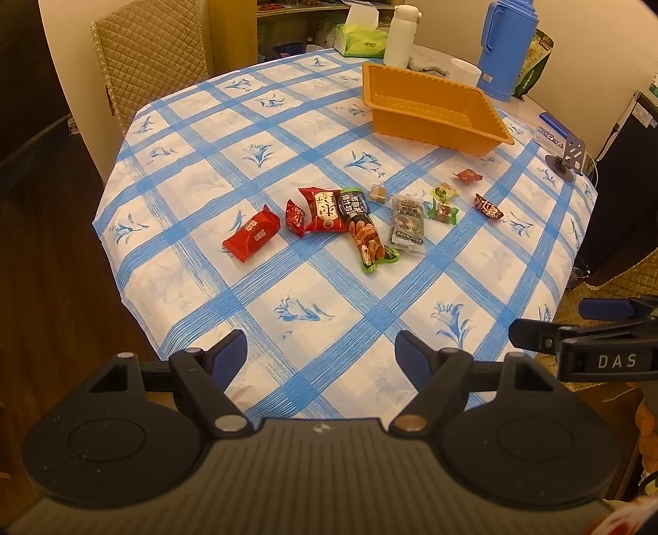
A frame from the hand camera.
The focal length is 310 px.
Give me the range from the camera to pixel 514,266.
36.5 cm
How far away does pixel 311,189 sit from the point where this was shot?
36.4 cm
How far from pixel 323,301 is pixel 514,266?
27.2 cm
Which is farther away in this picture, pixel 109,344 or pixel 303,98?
Pixel 109,344
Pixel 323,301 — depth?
32.0 cm
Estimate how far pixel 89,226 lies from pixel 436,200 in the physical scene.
160.1 cm
